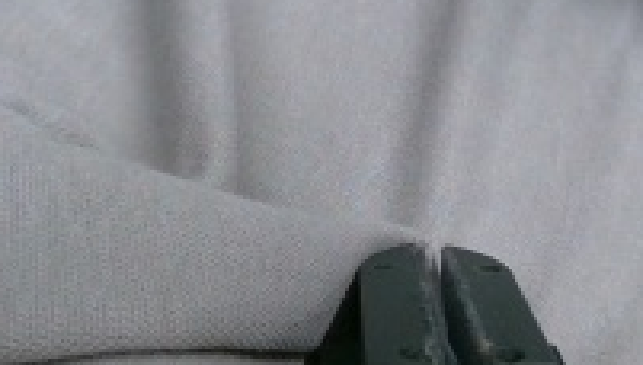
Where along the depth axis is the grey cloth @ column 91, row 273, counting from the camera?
Roughly 8.7 cm
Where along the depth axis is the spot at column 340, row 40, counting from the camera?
Roughly 14.3 cm
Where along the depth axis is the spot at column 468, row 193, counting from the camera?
Roughly 11.8 cm
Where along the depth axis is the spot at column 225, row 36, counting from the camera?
Roughly 13.6 cm
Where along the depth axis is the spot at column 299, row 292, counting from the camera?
Roughly 9.5 cm
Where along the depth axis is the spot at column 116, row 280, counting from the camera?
Roughly 8.8 cm
